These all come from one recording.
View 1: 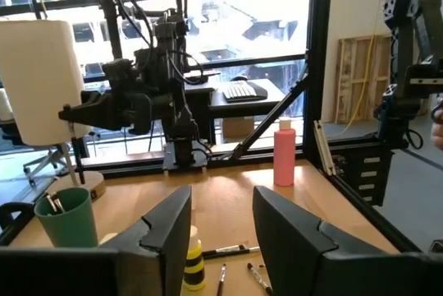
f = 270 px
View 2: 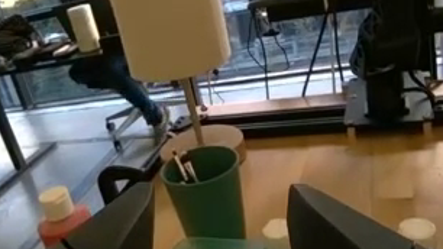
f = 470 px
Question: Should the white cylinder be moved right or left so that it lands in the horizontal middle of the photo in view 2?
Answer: right

